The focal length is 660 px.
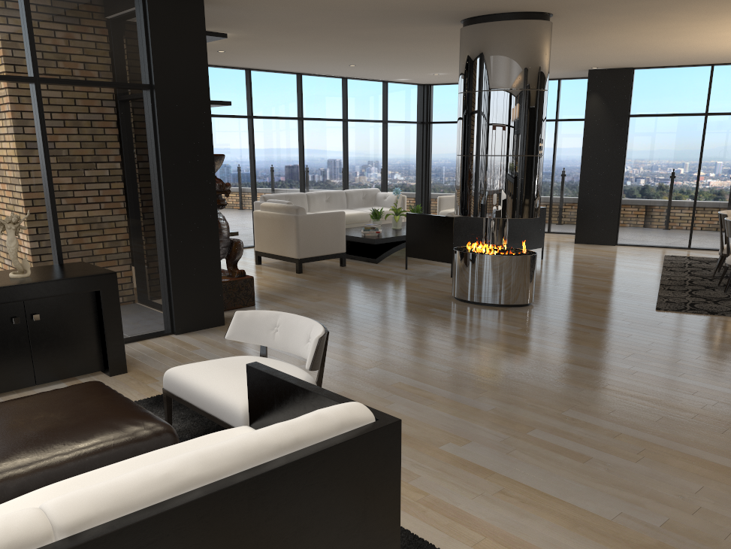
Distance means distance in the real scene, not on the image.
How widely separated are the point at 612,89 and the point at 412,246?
4.52 metres

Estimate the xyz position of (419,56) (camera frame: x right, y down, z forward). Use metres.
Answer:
(0.72, -2.89, 9.15)

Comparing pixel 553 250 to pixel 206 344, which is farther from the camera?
pixel 553 250

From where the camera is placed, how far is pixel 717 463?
3.31 meters

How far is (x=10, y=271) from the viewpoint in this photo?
4678 millimetres

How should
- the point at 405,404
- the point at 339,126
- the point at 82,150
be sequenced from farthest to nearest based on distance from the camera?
the point at 339,126
the point at 82,150
the point at 405,404

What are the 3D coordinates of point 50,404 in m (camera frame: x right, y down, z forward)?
(-1.38, 0.57, 2.89)

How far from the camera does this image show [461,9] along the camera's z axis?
611 cm

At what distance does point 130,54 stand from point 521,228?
5601 millimetres

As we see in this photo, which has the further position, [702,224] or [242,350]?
[702,224]

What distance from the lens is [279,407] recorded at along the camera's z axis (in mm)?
2454

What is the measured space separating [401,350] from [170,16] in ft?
10.4

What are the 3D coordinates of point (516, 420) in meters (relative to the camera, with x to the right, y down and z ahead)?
(0.90, 0.87, 3.87)

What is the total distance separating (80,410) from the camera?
2.81 meters

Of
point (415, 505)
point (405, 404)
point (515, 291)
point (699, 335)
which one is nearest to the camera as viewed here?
point (415, 505)

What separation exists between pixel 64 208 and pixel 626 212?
28.7ft

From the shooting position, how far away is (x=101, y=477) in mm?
2153

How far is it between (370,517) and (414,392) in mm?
2362

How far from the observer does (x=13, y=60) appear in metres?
4.78

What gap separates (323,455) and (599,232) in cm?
1010

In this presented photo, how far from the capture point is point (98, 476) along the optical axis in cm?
216

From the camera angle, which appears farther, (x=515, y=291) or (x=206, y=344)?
(x=515, y=291)

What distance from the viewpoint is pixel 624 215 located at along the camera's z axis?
1094cm
